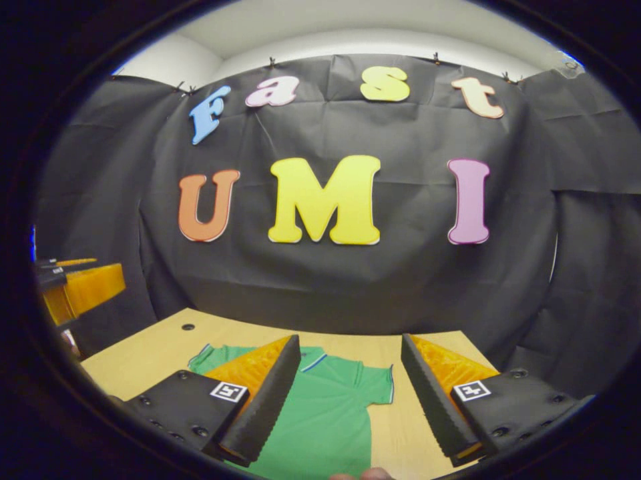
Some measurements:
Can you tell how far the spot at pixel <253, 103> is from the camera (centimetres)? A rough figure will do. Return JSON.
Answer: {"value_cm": 70}
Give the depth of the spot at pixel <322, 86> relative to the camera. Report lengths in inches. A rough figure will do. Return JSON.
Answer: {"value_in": 26}
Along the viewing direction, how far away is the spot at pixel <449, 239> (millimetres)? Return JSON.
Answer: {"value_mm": 568}
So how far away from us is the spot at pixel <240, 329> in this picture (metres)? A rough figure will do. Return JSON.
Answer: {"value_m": 0.67}
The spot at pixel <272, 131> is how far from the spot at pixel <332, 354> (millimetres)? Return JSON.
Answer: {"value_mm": 878}
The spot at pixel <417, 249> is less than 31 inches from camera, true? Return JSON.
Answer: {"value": true}
